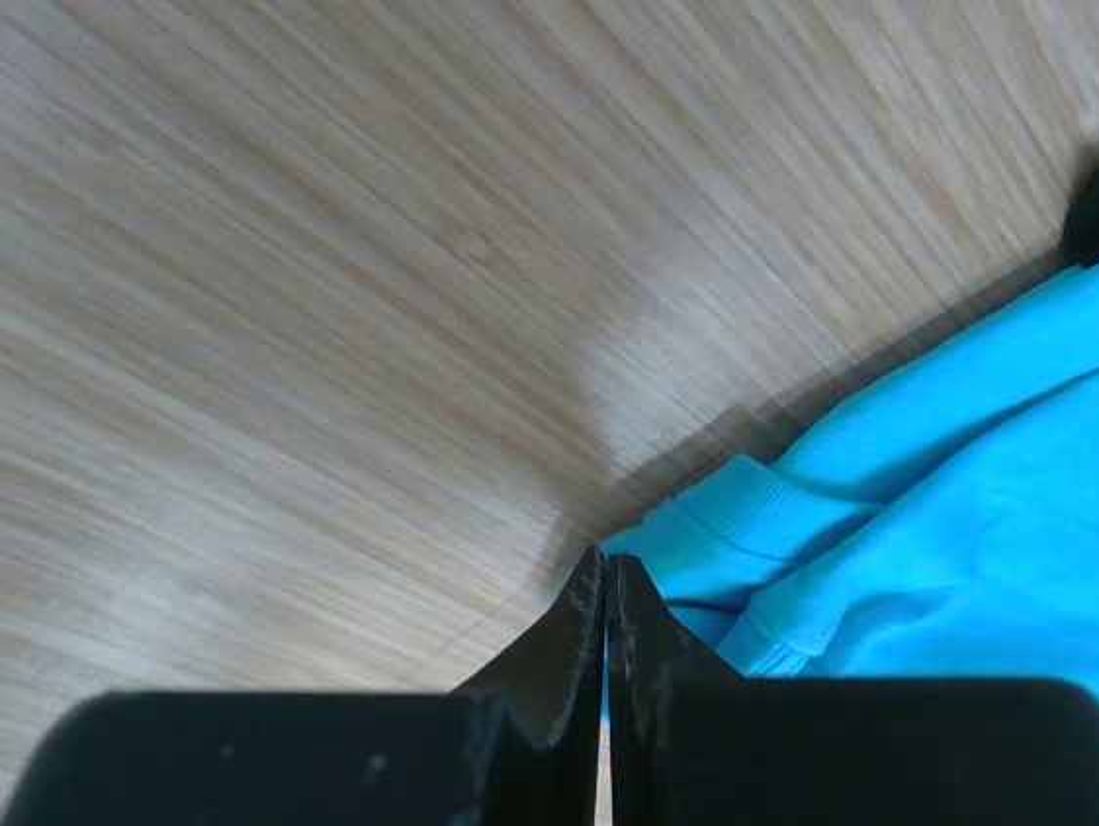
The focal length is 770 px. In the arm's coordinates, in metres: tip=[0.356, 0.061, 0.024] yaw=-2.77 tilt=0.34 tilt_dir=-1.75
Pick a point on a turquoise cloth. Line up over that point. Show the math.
Turquoise cloth: at (1023, 507)
Going straight down, the gripper lands at: (600, 530)
Gap right in the image ≈ 0.094 m
Gap up in the image ≈ -0.001 m
Image right, in the arm's axes = (cos(yaw), sin(yaw)) = (cos(-2.77), sin(-2.77)) = (-0.932, -0.363)
Image up, in the arm's axes = (-sin(yaw), cos(yaw)) = (0.363, -0.932)
Move = gap right × image right + gap up × image up = 0.094 × (-0.932, -0.363) + (-0.001) × (0.363, -0.932) = (-0.088, -0.033) m
Target = tip + move = (0.356, 0.061) + (-0.088, -0.033) = (0.268, 0.028) m
Length of the move = √((-0.088)² + (-0.033)²) = 0.094 m
Already lined up (within 0.02 m)? 0.094 ≥ 0.02, so no
